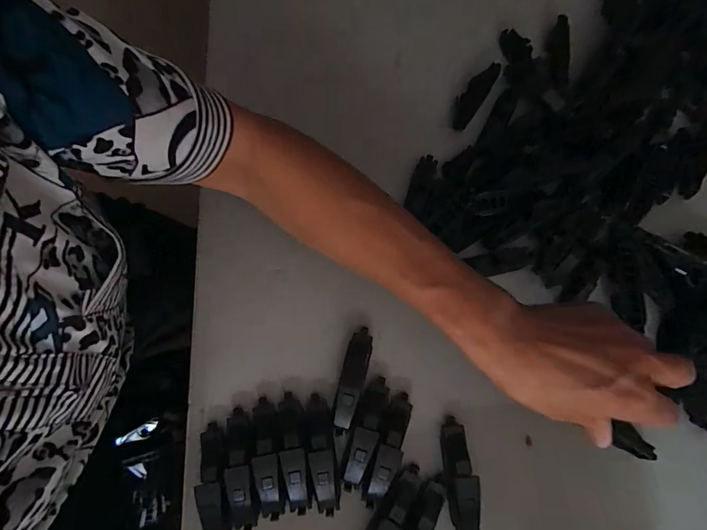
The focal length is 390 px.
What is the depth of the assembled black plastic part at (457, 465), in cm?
28.8
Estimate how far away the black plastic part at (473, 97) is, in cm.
37.7
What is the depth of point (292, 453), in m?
0.280
